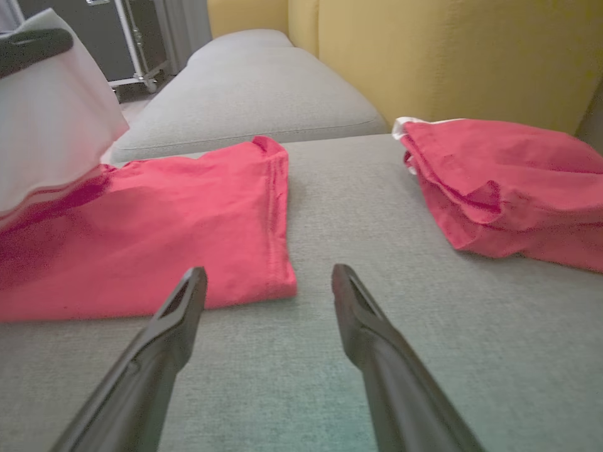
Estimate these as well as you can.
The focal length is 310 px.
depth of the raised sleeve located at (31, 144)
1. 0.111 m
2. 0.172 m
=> 2.
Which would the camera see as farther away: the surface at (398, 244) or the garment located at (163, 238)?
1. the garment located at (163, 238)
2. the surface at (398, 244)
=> 2.
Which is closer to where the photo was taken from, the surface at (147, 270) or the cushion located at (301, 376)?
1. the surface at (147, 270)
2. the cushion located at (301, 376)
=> 2.
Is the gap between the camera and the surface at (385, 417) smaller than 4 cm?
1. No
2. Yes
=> 1.
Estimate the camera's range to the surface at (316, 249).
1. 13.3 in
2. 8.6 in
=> 2.
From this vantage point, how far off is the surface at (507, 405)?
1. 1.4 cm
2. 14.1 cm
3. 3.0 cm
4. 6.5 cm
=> 2.
